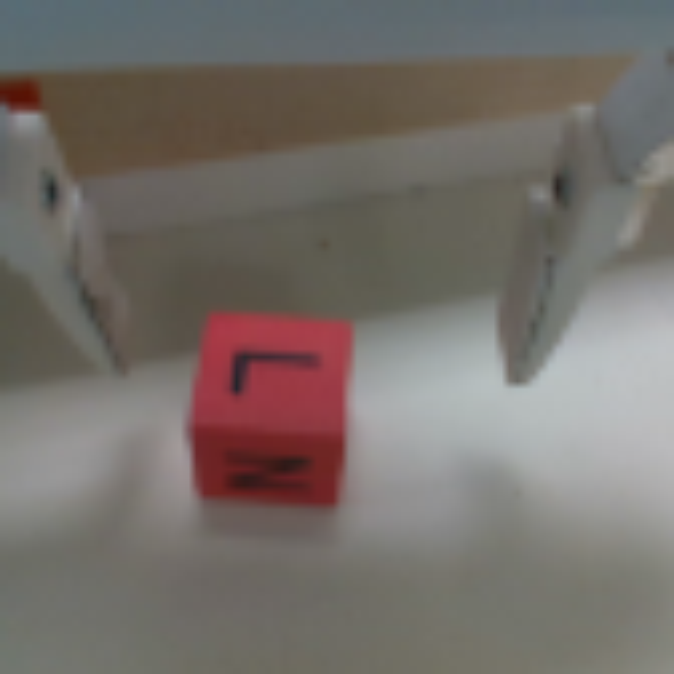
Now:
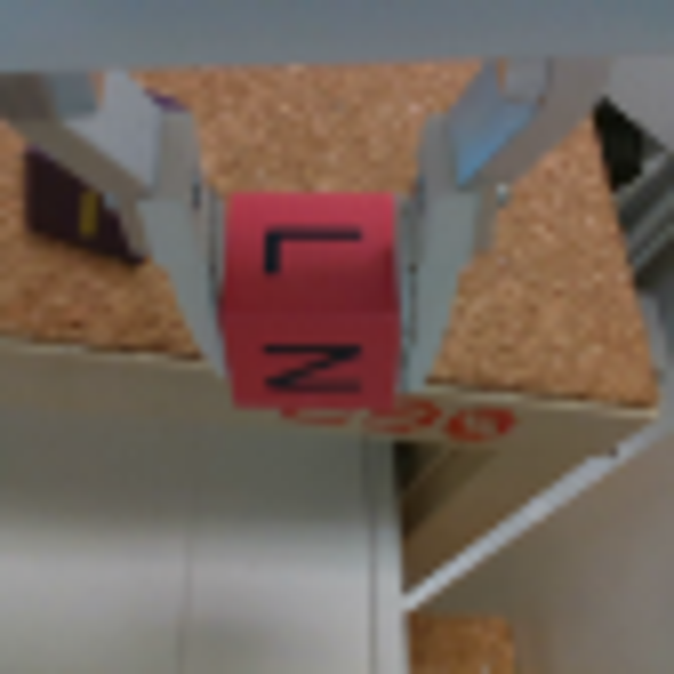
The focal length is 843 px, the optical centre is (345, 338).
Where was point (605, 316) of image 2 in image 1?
out of view
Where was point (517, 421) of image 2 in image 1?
out of view
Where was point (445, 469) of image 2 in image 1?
out of view
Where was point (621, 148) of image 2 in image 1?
out of view
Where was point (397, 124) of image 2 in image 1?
out of view
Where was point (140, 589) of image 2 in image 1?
[647, 364]
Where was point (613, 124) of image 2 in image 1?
out of view
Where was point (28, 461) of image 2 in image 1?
[440, 277]
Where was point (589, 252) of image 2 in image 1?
out of view
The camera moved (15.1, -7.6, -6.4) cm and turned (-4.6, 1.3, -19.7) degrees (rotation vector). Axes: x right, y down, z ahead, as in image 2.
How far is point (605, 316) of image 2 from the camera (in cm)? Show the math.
Same point in image 1: out of view, so can't triangulate
Depth by eye ~ 29.8 cm
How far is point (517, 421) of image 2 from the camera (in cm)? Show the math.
Same point in image 1: out of view, so can't triangulate
Depth by eye ~ 28.6 cm
